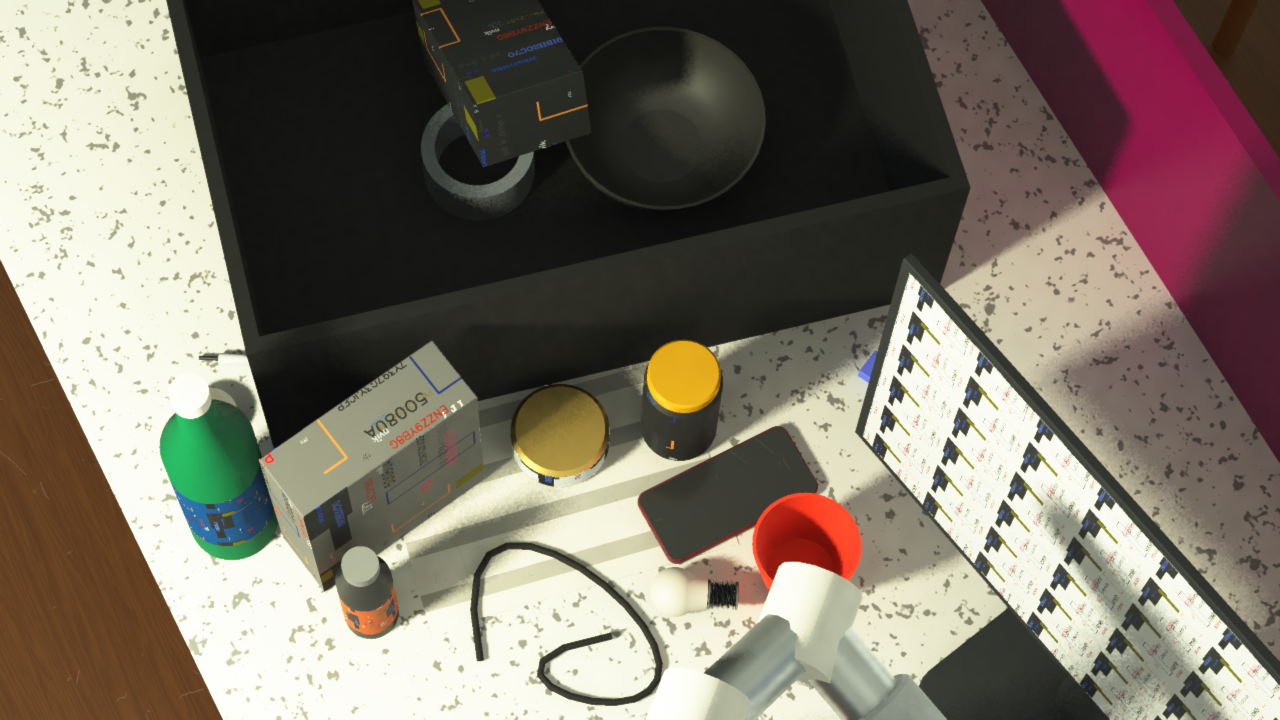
Camera distance of the box seen at (376, 463)?
=> 217 cm
Give me the range from the camera to the spot at (1082, 429).
=> 240 cm
Tell me the distance from the viewpoint to the jar seen at (681, 400).
=> 227 cm
I wonder if the spot at (146, 600) is further away from the camera than the spot at (589, 554). (Y/N)
=> Y
From the camera, how far is the bottle seen at (216, 472)?
=> 216 cm
Tell me the distance between the camera and the spot at (952, 381).
=> 201 cm
Quick sanity check: the spot at (248, 589) more than 400 cm out from the camera? (Y/N)
=> N
